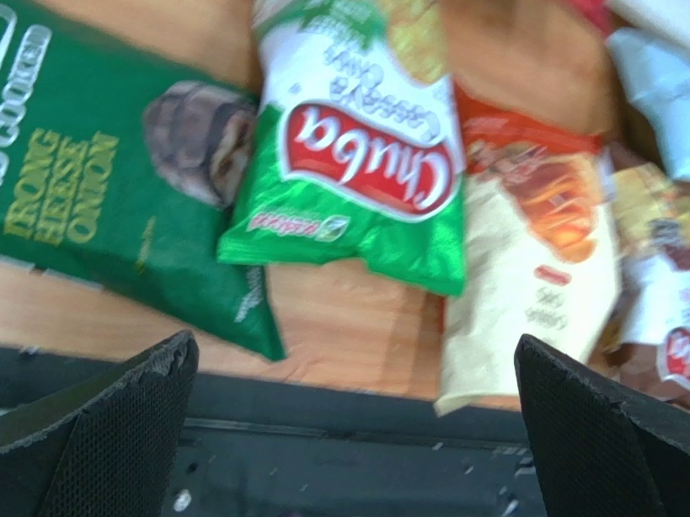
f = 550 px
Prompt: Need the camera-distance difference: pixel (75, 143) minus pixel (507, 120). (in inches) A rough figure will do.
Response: -7

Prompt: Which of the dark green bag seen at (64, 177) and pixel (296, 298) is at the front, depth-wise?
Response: dark green bag seen at (64, 177)

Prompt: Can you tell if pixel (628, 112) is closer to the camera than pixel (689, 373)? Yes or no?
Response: no

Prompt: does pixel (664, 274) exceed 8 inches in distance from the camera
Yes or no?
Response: yes

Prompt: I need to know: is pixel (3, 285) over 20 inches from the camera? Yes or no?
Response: no

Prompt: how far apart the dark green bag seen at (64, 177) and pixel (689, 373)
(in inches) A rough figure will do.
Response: 21

